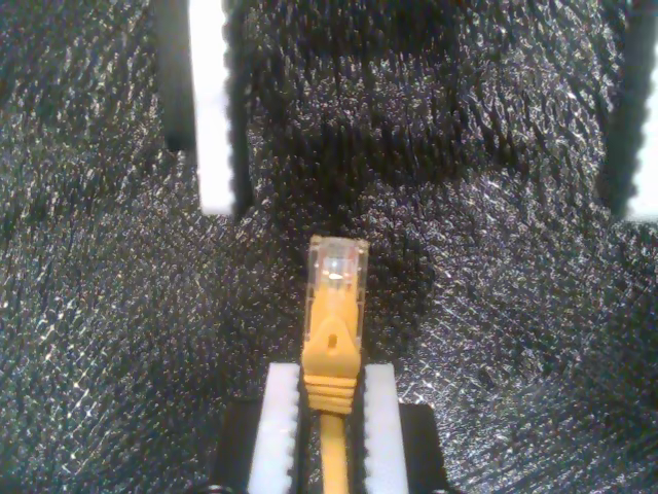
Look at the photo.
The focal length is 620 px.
What's the camera depth reading for the point at (242, 351)?
=> 0.404 m
How far does the point at (114, 312) sit from the point at (36, 219)?
=> 0.079 m
How far is the point at (114, 312) from me, looking through this camera?
=> 0.405 m
